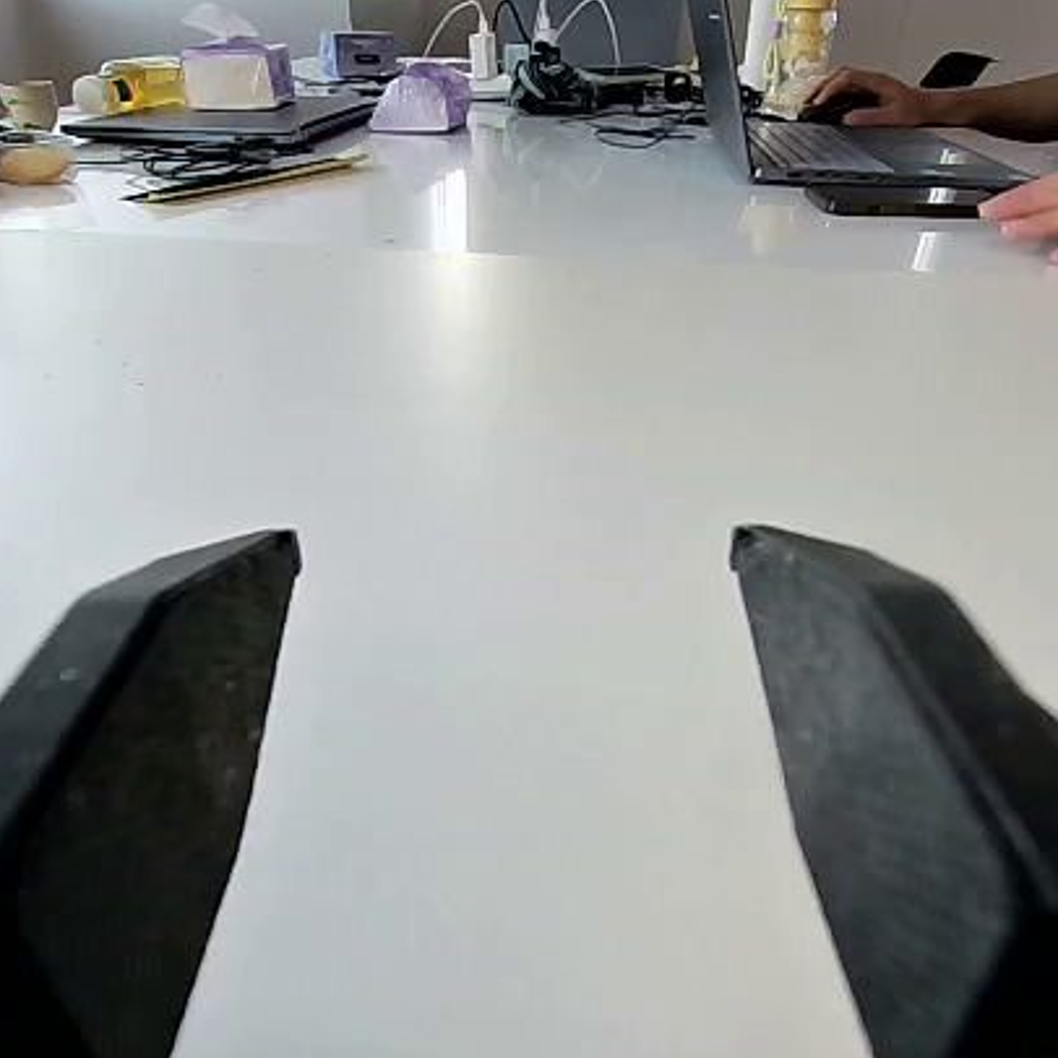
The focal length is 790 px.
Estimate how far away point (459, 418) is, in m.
0.279
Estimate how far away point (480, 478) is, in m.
0.245
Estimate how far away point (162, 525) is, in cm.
22.1
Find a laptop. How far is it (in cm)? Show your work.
Location: (308, 118)
Endpoints: (88, 140), (371, 115)
Span in the image = √((371 - 88)² + (140 - 115)²) = 284 px
Actual span ≈ 27.9 cm
Distance from the camera = focal length × actual span / span in the image = 790 × 27.9 / 284 = 77.6 cm
